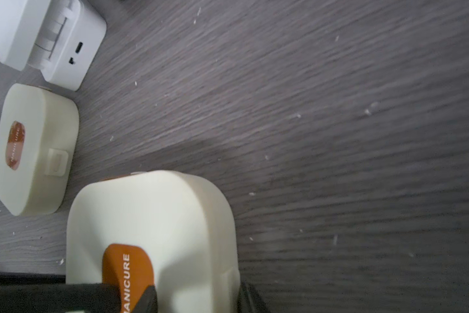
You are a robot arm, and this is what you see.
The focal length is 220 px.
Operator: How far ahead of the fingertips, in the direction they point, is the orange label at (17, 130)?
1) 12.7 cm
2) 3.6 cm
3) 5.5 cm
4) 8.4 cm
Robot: 1) 12.7 cm
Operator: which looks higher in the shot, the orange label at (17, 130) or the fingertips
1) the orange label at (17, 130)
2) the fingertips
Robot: 1) the orange label at (17, 130)
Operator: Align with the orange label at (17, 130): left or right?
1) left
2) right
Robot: 1) left
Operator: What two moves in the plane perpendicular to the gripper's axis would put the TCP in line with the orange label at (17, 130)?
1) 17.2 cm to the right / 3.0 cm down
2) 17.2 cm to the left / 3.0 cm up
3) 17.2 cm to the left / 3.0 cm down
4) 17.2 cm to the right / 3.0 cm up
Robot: 2) 17.2 cm to the left / 3.0 cm up
